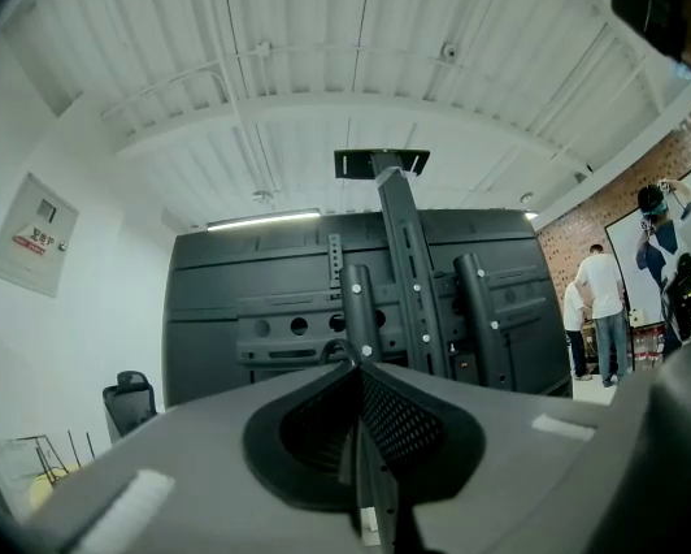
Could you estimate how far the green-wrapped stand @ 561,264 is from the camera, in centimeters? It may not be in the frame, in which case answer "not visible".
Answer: not visible
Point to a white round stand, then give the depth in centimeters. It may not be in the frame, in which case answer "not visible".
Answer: not visible
Where in the image do you see the screen stand, and how far from the camera (in centimeters)? It may not be in the frame, in which case answer "not visible".
Answer: 403,260, 35.3 cm
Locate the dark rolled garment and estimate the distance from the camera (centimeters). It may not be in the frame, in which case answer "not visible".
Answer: not visible
